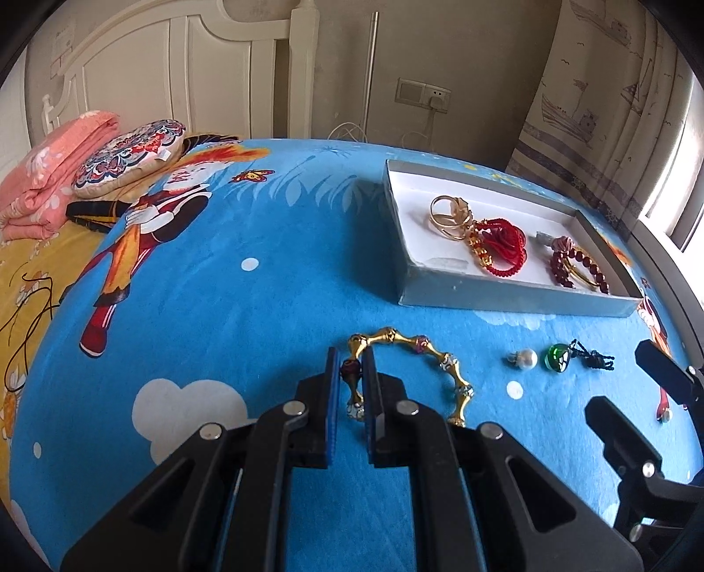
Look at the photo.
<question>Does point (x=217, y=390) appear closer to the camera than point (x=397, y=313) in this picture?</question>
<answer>yes</answer>
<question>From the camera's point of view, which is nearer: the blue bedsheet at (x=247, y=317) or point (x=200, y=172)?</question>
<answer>The blue bedsheet at (x=247, y=317).</answer>
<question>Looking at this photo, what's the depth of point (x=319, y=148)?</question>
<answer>About 32.4 cm.</answer>
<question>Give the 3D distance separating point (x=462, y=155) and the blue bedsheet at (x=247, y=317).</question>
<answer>Around 95.8 cm, point to point.</answer>
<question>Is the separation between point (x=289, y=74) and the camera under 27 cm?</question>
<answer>no</answer>
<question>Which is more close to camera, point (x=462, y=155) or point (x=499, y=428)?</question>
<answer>Point (x=499, y=428), it seems.</answer>
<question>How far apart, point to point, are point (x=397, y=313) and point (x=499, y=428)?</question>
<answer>10.8 cm</answer>
